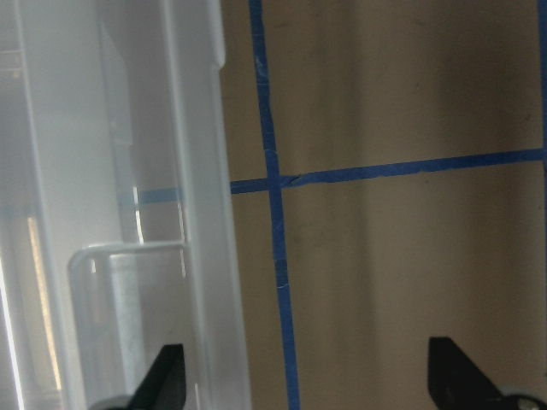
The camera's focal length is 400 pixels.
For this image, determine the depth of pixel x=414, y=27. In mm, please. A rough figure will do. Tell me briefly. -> Pixel x=414, y=27 appears at a camera distance of 315 mm.
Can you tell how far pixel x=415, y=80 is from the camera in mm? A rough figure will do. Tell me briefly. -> The camera sees pixel x=415, y=80 at a depth of 320 mm.
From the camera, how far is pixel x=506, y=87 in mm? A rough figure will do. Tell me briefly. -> From the lens, pixel x=506, y=87 is about 328 mm away.
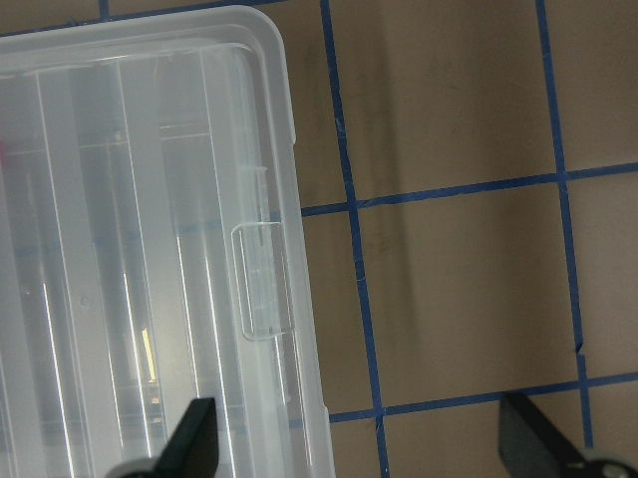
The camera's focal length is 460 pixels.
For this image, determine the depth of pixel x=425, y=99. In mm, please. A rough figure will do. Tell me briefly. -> Pixel x=425, y=99 appears at a camera distance of 513 mm.
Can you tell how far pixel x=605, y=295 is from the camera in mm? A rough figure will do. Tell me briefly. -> The camera sees pixel x=605, y=295 at a depth of 524 mm.
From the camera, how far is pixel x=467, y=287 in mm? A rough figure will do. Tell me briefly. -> From the lens, pixel x=467, y=287 is about 524 mm away.
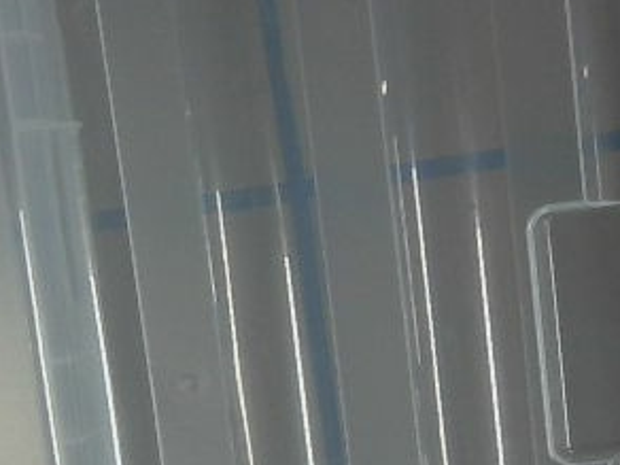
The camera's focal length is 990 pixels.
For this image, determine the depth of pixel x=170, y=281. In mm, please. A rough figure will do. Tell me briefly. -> Pixel x=170, y=281 appears at a camera distance of 499 mm.
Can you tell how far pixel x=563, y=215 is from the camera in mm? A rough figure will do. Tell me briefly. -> The camera sees pixel x=563, y=215 at a depth of 505 mm.
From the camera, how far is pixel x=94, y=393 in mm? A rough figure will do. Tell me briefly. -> From the lens, pixel x=94, y=393 is about 495 mm away.
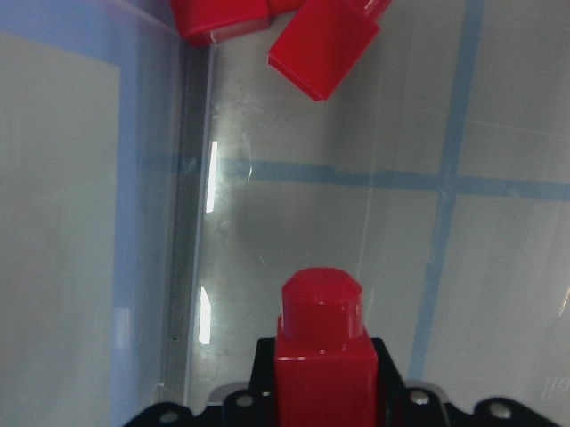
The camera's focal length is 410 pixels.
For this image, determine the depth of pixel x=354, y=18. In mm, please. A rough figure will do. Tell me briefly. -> Pixel x=354, y=18 appears at a camera distance of 169 mm.
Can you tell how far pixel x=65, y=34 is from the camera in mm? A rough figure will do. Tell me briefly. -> The camera sees pixel x=65, y=34 at a depth of 108 mm.
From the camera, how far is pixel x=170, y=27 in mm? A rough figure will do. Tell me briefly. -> From the lens, pixel x=170, y=27 is about 182 mm away.
